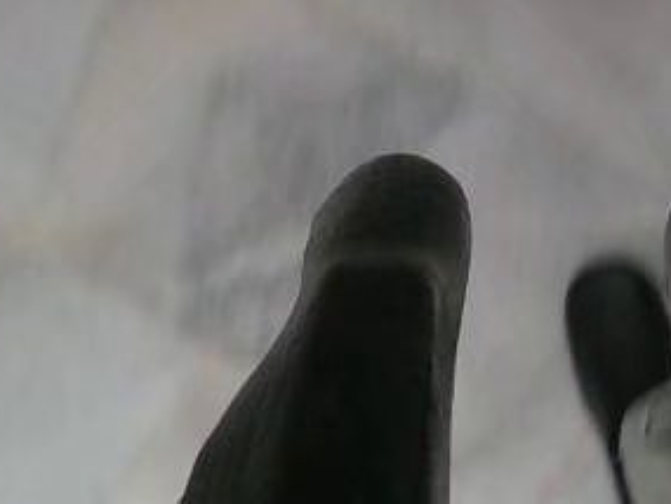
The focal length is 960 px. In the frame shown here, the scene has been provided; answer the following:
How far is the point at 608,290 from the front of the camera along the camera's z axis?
23.29 inches

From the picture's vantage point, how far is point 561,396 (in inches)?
24.42

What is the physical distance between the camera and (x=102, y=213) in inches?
27.08

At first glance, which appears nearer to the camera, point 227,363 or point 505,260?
point 505,260

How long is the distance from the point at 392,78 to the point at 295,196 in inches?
4.07

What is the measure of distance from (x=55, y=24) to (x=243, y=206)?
183 mm

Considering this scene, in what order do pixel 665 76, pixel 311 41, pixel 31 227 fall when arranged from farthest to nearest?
pixel 31 227
pixel 311 41
pixel 665 76

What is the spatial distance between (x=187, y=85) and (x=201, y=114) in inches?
0.86

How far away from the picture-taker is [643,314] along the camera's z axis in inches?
22.86

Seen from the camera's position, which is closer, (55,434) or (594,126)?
(594,126)

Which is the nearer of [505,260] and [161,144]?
[505,260]

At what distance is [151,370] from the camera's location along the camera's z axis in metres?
0.69

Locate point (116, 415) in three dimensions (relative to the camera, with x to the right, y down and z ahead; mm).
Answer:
(-147, 111, 699)

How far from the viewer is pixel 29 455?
0.72 meters

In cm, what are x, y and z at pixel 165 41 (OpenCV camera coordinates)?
(-11.4, -14.5, 66.5)

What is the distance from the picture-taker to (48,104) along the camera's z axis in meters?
0.69

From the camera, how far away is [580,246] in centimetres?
60.9

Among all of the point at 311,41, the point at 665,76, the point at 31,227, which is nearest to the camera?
the point at 665,76

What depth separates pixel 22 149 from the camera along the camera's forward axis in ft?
2.29

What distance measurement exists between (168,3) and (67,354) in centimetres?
25.3

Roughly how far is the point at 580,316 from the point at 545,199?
0.08 m

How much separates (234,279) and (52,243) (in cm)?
13.1

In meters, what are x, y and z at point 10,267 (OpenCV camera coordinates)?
(-0.222, 0.008, 0.708)
